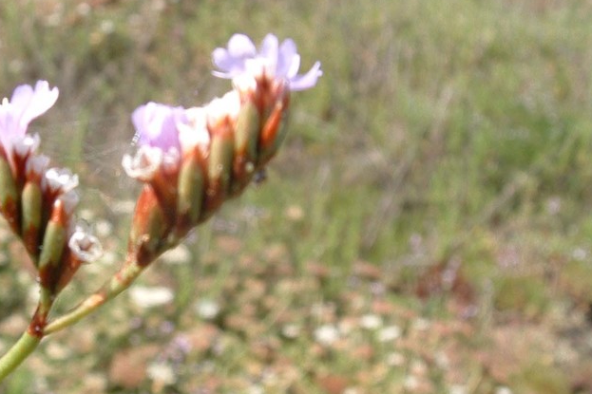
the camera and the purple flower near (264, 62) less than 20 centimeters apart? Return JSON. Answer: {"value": true}
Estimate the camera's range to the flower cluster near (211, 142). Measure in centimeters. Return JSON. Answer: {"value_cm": 10.1}
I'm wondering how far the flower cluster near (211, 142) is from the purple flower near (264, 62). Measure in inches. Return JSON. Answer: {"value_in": 0.3}
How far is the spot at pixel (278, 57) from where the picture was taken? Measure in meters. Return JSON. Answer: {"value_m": 0.101}
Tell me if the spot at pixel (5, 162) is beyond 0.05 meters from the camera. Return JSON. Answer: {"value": true}
